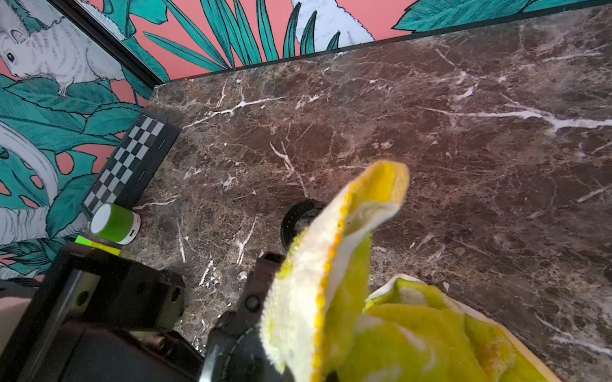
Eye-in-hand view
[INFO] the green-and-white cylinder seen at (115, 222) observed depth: 48.7 cm
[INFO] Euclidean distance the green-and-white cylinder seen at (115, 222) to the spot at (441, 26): 62.1 cm
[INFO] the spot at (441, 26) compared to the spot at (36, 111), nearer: the spot at (441, 26)
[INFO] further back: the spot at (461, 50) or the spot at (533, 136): the spot at (461, 50)
